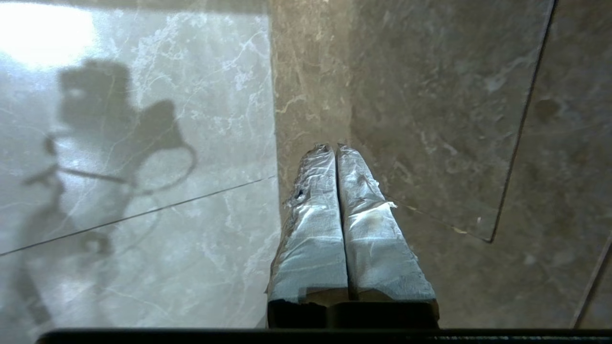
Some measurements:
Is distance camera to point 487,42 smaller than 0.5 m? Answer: Yes.
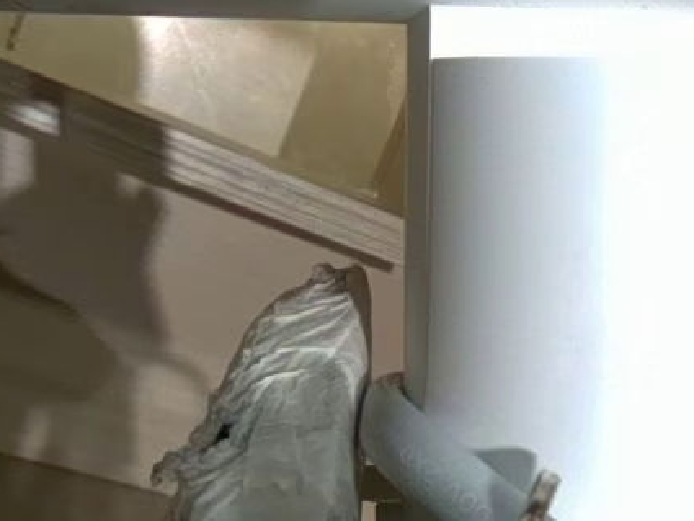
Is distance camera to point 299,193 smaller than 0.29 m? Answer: No.
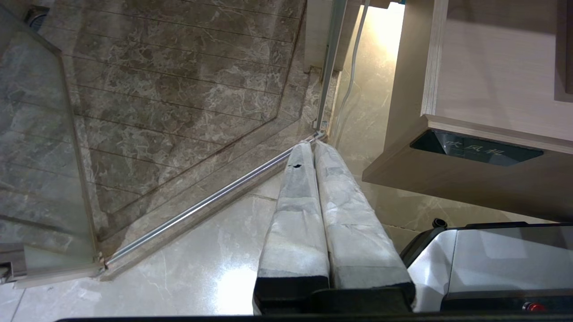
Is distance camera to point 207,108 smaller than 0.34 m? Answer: No.
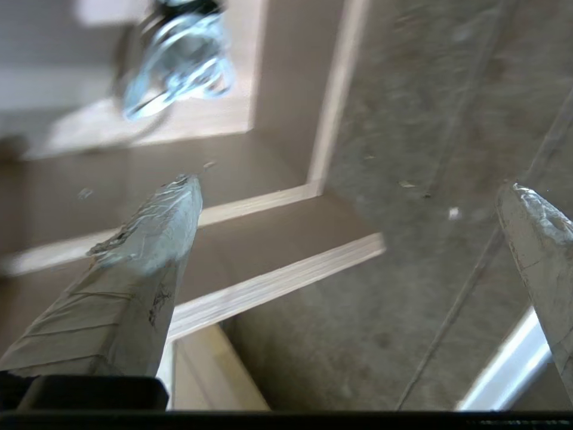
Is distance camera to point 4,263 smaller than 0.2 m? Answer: No.
